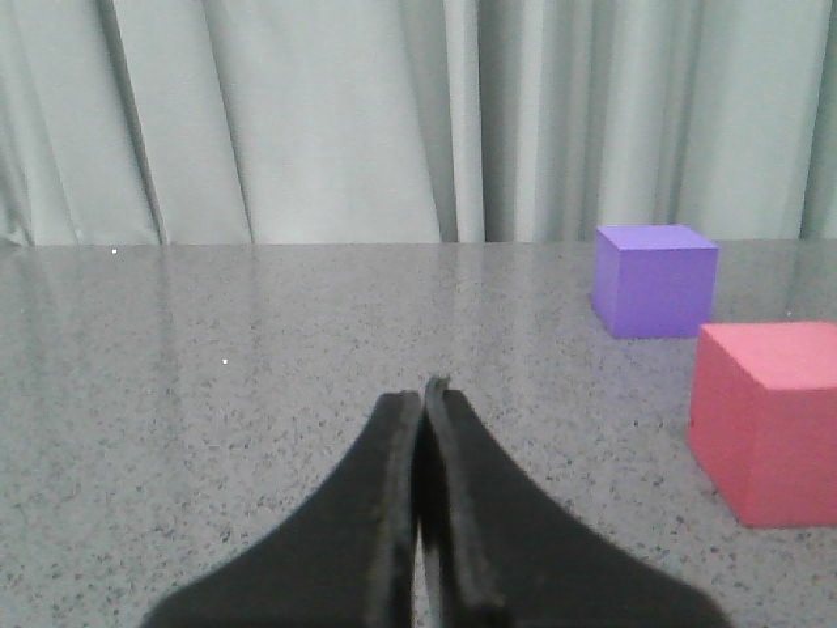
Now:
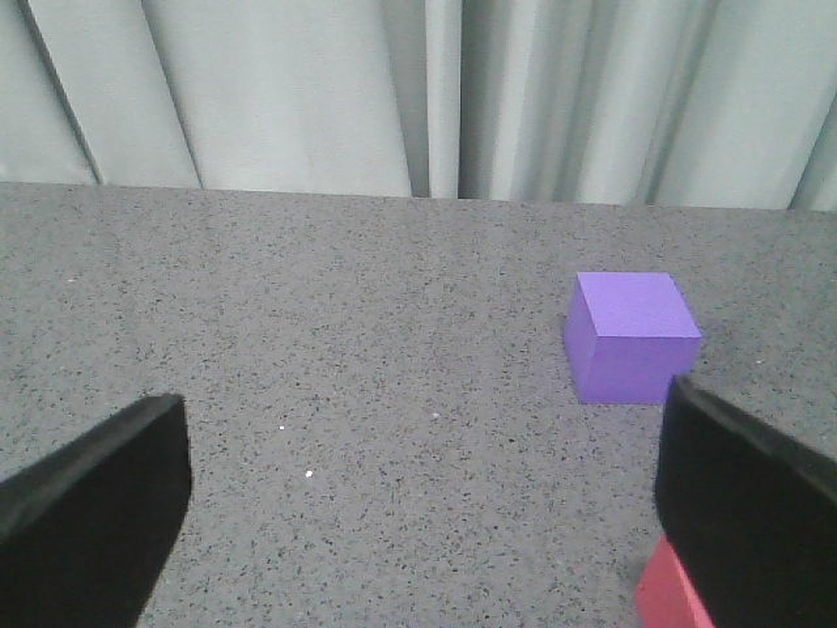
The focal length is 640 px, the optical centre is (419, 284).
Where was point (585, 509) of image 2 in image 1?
[626, 395]
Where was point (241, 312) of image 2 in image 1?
[285, 299]
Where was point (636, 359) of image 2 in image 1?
[661, 277]
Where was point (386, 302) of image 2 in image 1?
[421, 292]
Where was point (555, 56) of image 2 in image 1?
[561, 113]
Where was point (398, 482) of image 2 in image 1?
hidden
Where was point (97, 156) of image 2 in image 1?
[164, 214]
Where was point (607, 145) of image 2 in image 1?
[617, 185]
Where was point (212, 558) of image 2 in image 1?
[253, 428]
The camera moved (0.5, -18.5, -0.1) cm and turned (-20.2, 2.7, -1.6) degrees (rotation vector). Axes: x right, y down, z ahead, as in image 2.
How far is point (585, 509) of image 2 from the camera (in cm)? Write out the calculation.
In image 1: (626, 395)
Lens distortion: small
With the camera's turn undone = (626, 395) rotated by (20.2, -2.7, 1.6) degrees = (593, 172)
Shift in y = 172 − 509 = -337 px
Pixels from centre = 172 − 284 = -112 px
Depth = (focal length × move down − pixels from centre × move ahead) / shift = (640 × (-18.5) − (-112) × (-0.1)) / (-337) = (-11840 − 11.2) / (-337) = -11851.2 / (-337) = 35.2 cm
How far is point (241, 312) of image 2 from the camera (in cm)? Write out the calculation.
In image 1: (285, 299)
Lens distortion: small
With the camera's turn undone = (285, 299) rotated by (20.2, -2.7, 1.6) degrees = (247, 60)
Shift in y = 60 − 312 = -252 px
Pixels from centre = 60 − 284 = -224 px
Depth = (focal length × move down − pixels from centre × move ahead) / shift = (640 × (-18.5) − (-224) × (-0.1)) / (-252) = (-11840 − 22.4) / (-252) = -11862.4 / (-252) = 47.1 cm
